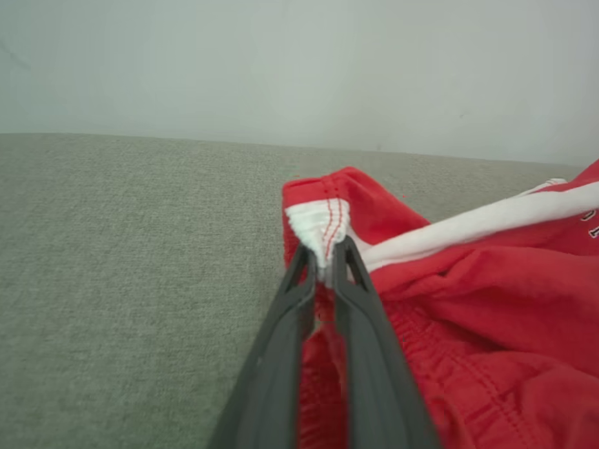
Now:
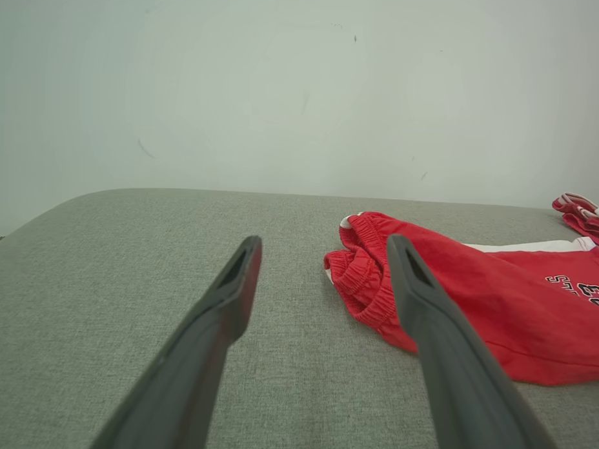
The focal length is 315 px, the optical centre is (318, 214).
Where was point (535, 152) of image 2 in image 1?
out of view
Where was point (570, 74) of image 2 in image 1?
out of view
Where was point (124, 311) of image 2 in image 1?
out of view
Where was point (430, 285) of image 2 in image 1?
on the gripper
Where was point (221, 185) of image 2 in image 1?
[158, 118]
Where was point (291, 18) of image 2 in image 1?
out of view
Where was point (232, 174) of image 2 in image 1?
[176, 100]
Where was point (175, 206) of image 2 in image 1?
[41, 190]
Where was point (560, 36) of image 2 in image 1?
out of view
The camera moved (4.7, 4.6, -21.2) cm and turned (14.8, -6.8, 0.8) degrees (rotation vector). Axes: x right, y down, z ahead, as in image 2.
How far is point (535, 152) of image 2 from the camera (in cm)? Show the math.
Match in image 1: out of view, so can't triangulate
Depth ≈ 63.3 cm
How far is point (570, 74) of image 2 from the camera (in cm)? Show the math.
Match in image 1: out of view, so can't triangulate
Depth ≈ 57.5 cm
